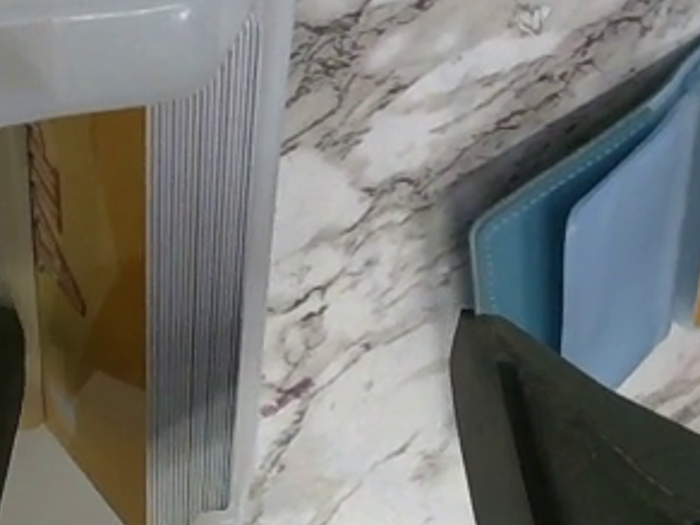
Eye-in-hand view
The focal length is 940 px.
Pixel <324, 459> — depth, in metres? 0.260
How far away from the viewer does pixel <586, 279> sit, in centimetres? 23.2
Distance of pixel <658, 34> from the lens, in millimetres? 241
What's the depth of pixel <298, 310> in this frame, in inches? 8.7
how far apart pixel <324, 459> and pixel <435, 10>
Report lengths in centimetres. 12.7
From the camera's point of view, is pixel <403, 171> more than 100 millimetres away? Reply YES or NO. YES
